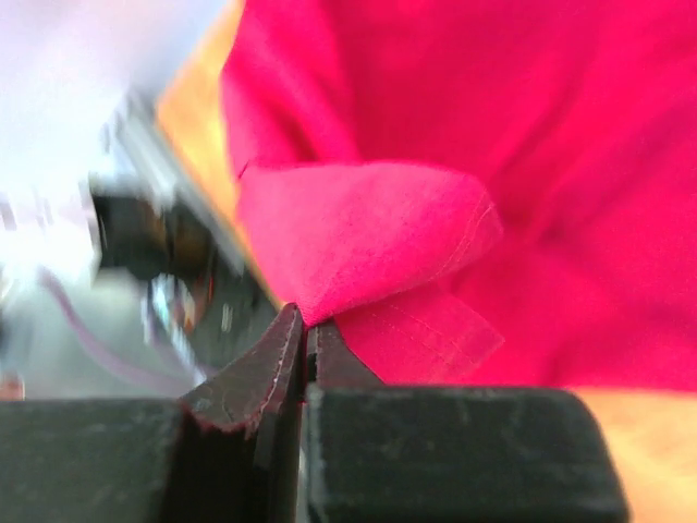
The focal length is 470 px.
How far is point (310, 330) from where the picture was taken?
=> Maybe 12.2 centimeters.
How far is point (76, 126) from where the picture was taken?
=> Maybe 65.5 centimeters.
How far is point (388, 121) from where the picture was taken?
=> Maybe 38.7 centimeters.
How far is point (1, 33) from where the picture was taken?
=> Maybe 52.3 centimeters.
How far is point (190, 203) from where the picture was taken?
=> Maybe 56.0 centimeters.
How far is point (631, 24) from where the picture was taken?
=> Maybe 33.4 centimeters.
